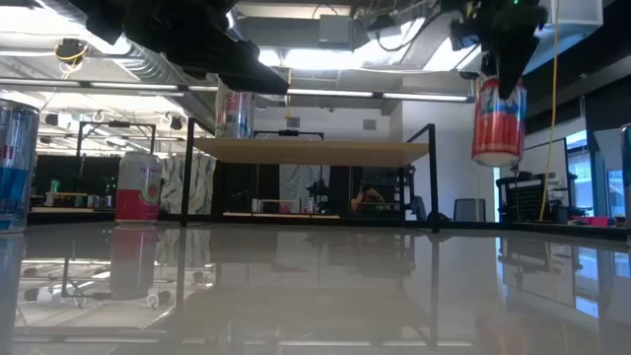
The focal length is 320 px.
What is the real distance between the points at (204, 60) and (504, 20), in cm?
35.7
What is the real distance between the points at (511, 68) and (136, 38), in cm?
44.3
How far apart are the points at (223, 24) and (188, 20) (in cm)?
9.4
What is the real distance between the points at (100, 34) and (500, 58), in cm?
49.0
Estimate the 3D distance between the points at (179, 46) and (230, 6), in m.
0.108
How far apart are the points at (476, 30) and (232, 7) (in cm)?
34.7
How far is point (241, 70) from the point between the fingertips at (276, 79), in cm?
4.3
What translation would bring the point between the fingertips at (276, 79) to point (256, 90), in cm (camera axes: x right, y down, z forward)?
-2.7, -0.1, 4.3
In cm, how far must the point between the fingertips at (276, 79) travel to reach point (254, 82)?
5.1
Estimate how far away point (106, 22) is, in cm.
34.7
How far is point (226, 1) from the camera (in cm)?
33.7
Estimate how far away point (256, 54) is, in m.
0.367
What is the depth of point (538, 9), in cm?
37.9
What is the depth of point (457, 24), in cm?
46.3
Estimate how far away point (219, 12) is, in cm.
34.3
